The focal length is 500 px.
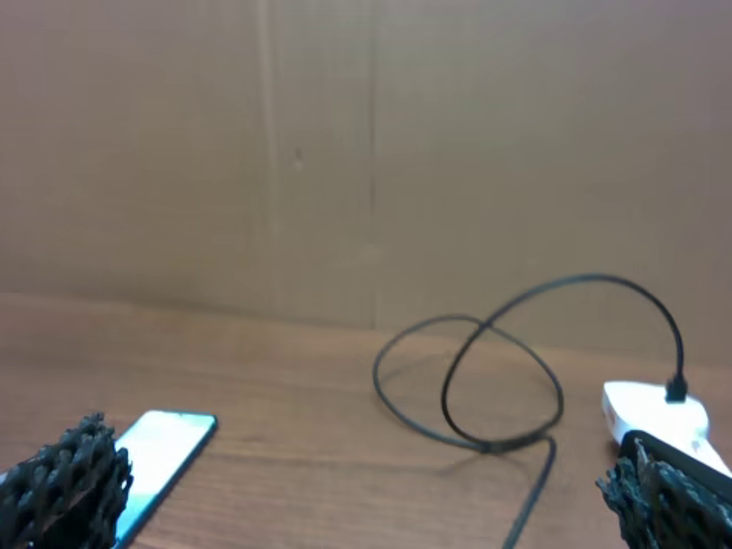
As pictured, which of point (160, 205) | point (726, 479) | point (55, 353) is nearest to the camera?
point (726, 479)

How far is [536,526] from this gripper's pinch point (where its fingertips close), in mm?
315

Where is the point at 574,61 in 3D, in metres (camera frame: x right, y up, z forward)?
(0.221, 0.226, 0.516)

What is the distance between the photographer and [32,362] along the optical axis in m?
0.596

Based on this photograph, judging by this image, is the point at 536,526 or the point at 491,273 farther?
the point at 491,273

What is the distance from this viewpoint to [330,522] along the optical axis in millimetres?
357

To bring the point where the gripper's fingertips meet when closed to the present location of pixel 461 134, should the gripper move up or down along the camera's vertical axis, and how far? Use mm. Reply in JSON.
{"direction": "up", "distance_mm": 197}

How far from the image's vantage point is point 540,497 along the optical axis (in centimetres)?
37.3

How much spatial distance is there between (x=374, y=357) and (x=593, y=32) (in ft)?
1.400

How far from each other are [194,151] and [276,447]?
0.427 meters

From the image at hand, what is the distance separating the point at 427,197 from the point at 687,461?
21.34 inches

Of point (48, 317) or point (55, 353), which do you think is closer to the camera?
point (55, 353)

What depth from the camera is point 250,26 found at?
0.600 metres

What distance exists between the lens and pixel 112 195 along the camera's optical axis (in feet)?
2.426

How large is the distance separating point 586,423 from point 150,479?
38.5 cm

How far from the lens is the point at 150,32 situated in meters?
0.640

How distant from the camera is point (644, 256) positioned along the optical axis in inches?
21.91

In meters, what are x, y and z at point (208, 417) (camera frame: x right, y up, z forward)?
(-0.147, -0.133, 0.464)

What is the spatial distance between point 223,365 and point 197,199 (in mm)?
250

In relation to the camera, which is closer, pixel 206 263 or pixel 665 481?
pixel 665 481

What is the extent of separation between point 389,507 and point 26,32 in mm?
783

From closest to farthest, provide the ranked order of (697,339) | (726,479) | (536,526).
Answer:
1. (726,479)
2. (536,526)
3. (697,339)

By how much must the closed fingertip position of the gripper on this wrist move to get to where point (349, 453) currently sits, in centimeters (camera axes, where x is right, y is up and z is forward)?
(-1.5, -12.0, 33.3)

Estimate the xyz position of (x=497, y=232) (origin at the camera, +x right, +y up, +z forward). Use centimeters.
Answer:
(16.0, 5.1, 59.4)

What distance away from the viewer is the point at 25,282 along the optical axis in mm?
851

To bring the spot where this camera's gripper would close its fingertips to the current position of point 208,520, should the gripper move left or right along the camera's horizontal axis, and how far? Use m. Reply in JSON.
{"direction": "left", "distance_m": 0.116}

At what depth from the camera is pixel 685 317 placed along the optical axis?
1.851 ft
